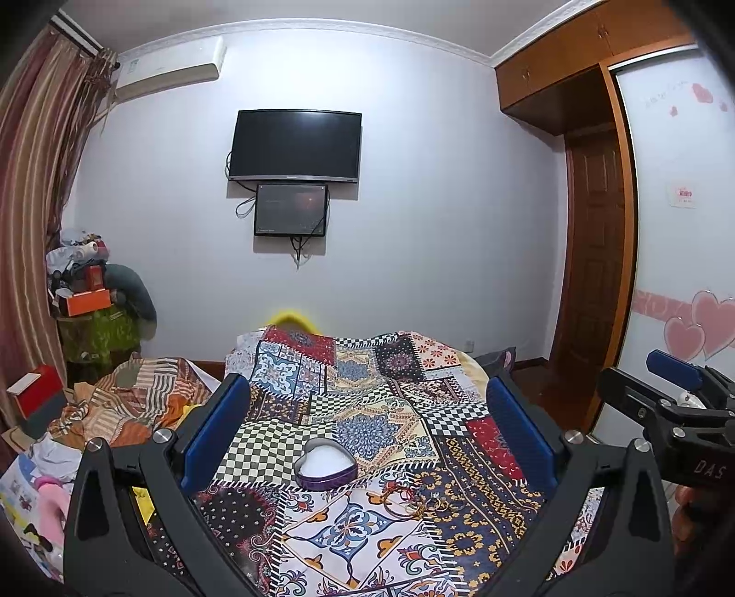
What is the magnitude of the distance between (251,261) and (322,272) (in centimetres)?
41.3

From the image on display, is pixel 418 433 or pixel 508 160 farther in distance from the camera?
pixel 508 160

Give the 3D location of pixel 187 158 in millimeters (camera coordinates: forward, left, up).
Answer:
(1287, 1084, 822)

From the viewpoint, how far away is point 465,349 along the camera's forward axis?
1.917 meters

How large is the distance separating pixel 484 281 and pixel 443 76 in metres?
1.520

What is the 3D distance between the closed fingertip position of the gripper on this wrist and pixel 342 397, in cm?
62.7

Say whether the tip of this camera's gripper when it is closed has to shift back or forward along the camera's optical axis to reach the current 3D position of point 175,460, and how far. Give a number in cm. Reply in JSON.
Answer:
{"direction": "back", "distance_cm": 7.0}

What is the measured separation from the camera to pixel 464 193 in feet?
5.537

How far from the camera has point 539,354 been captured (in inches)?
83.92

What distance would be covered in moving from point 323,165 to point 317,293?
0.729 meters

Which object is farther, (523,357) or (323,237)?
(523,357)

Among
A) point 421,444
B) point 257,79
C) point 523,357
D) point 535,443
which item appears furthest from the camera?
point 523,357

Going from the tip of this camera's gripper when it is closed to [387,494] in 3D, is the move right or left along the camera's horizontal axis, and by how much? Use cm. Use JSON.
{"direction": "right", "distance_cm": 2.6}

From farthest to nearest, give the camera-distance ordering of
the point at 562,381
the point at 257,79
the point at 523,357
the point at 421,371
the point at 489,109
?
the point at 523,357 > the point at 562,381 > the point at 489,109 > the point at 257,79 > the point at 421,371

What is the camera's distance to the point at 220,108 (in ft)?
4.147

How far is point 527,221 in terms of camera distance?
183.0cm

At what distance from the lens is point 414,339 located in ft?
3.352

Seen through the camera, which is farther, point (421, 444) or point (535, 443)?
point (421, 444)

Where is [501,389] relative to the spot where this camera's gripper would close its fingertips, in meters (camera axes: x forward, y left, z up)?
(-0.031, -0.053, -0.002)

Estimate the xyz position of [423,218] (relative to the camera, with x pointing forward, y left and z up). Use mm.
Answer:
(1663, -336, 472)

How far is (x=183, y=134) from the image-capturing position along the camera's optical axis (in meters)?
1.244

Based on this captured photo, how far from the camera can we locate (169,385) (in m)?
0.835

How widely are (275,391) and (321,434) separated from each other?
0.742 ft

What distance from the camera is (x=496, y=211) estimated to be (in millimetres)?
1762

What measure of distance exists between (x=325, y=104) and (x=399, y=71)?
0.584 m

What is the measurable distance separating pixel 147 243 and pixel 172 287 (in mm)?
329

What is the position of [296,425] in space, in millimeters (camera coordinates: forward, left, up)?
(539, 153, -274)
